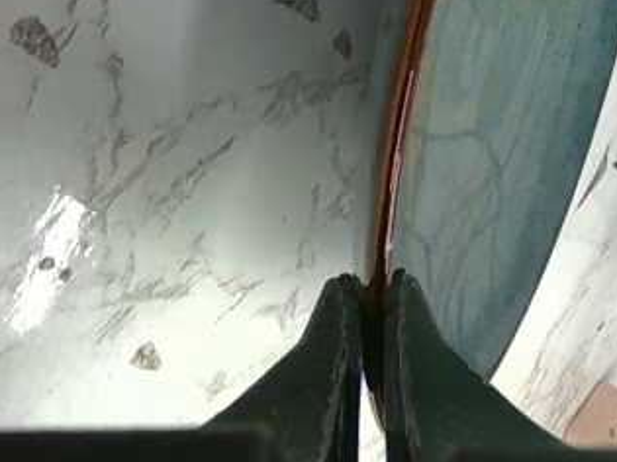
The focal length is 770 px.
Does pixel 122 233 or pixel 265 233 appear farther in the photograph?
pixel 265 233

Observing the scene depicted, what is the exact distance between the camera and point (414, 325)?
113 millimetres

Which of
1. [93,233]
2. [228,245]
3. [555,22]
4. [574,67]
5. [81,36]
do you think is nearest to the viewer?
[81,36]

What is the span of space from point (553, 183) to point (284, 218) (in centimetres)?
10.1

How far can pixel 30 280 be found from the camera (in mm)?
156

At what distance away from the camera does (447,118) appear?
0.617 ft

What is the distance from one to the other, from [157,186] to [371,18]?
6.9 cm

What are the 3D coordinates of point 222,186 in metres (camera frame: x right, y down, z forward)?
(-0.020, -0.010, 0.182)

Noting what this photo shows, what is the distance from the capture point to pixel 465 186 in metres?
0.203

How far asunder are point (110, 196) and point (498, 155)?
0.109 m

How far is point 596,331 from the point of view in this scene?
1.650 feet

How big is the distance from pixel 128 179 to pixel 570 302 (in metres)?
0.333

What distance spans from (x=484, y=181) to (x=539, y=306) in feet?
0.663

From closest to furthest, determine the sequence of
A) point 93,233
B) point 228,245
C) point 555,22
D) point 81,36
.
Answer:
point 81,36
point 93,233
point 228,245
point 555,22

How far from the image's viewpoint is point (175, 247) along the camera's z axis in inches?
7.10

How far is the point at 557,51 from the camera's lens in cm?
22.3

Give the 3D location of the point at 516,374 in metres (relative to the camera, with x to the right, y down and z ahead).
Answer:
(0.114, 0.078, 0.413)

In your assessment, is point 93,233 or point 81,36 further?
point 93,233

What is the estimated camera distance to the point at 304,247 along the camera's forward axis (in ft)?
0.714

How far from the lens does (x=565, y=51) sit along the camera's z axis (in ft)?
0.749

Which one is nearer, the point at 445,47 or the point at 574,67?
the point at 445,47

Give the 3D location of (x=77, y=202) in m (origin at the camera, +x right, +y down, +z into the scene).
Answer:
(-0.045, -0.006, 0.155)

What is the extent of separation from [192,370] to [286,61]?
8.5 centimetres
